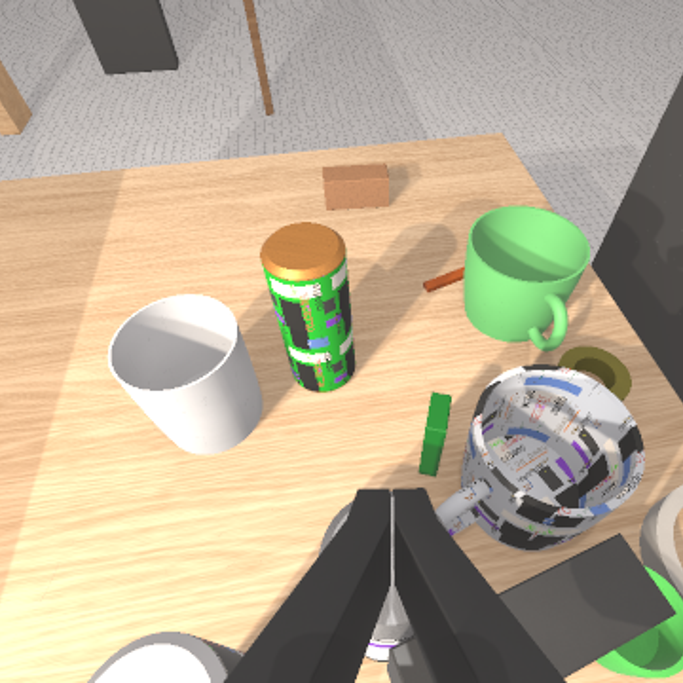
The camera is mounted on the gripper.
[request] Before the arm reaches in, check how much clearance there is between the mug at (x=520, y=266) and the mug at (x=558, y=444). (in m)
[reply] 0.057
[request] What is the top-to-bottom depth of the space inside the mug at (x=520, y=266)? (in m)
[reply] 0.077
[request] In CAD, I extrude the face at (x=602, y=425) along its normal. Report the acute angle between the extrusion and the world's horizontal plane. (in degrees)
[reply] 1
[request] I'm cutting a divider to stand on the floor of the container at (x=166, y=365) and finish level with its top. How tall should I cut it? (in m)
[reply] 0.084
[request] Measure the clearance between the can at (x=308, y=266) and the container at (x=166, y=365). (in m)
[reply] 0.026
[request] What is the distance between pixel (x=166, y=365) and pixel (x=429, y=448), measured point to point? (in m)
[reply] 0.207
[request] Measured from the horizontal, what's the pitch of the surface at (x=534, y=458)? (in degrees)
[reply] 0
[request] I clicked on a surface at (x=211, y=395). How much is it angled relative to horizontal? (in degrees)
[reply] 90
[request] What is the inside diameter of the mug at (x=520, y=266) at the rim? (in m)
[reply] 0.091
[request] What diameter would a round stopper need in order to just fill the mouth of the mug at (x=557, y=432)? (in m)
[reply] 0.084
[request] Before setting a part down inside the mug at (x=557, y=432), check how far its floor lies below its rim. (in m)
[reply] 0.081
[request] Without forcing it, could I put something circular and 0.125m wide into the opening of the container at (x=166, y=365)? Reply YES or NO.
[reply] NO
